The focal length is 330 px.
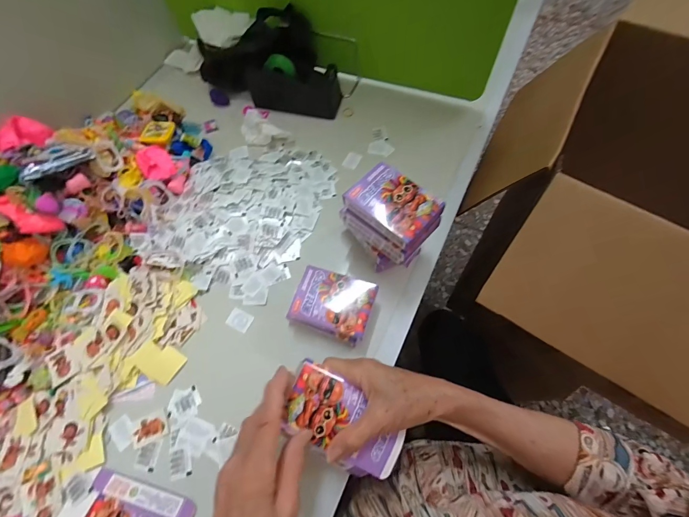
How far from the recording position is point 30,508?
34.2 cm

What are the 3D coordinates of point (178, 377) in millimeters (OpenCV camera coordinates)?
(-202, 144, 398)

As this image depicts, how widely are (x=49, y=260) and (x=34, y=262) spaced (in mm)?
15

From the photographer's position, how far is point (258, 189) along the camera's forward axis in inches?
18.70

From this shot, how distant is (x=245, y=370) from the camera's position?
1.313 feet

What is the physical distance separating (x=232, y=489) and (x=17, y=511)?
0.298 meters

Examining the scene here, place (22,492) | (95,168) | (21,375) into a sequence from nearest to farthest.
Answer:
1. (22,492)
2. (21,375)
3. (95,168)

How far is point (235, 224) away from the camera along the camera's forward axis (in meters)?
0.458

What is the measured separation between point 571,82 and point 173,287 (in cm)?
60.9

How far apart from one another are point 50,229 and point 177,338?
0.220 metres

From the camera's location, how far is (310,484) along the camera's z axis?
35.1 cm

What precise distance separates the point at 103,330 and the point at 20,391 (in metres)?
0.113

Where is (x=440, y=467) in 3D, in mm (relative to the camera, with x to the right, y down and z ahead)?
(108, 233, 367)

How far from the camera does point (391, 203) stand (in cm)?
35.7

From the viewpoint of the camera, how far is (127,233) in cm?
46.1

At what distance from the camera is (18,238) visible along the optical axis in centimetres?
40.9

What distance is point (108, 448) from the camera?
1.204ft

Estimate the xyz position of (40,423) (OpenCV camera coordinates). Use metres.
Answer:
(-0.342, 0.186, 0.370)

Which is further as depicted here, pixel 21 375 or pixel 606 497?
pixel 21 375

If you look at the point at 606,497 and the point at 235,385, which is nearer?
the point at 606,497

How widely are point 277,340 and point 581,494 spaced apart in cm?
34.0

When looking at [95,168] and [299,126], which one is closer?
[95,168]

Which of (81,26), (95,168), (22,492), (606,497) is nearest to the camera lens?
(606,497)
